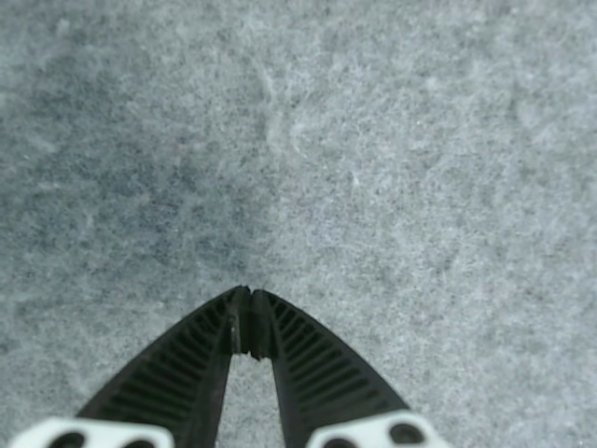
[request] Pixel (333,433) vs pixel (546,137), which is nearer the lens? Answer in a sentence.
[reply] Of the two, pixel (333,433) and pixel (546,137), the one nearest the camera is pixel (333,433).
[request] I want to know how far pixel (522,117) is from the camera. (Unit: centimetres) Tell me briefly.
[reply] Pixel (522,117) appears at a camera distance of 13.4 centimetres.
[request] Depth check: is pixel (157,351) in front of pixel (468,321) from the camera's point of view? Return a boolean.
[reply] True
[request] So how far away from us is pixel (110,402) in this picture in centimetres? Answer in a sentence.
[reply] The estimated depth of pixel (110,402) from the camera is 8.0 centimetres.
